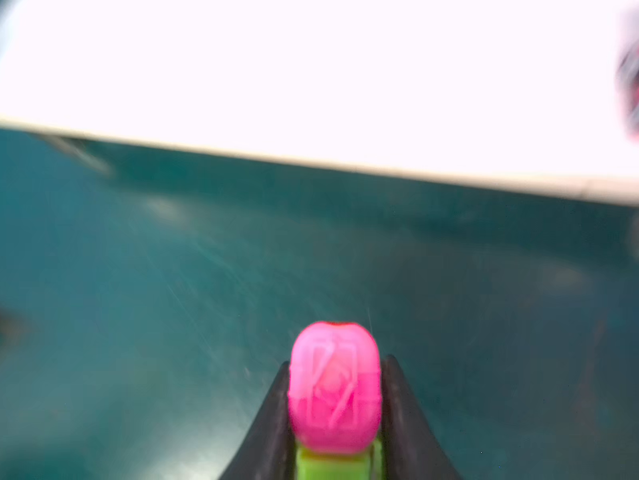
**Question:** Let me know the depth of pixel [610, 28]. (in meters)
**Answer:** Approximately 0.120 m

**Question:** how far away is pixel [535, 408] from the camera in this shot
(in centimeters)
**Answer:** Approximately 14.2 cm

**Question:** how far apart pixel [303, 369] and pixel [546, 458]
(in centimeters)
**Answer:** Approximately 14.9 cm

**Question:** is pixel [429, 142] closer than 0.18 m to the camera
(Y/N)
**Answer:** Y

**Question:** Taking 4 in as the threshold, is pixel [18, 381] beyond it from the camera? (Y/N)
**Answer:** Y

